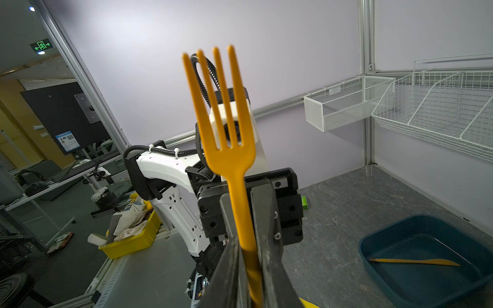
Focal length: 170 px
### Find the distance between the dark blue tray at 386,231 and the camera.
484 mm

### camera to pixel 274,125 distance pls
749 mm

### Camera-to-pixel 252,51 range?
646 mm

### Not the pixel distance, the real one: how far is pixel 252,51 from the dark blue tray at 386,231?
693 mm

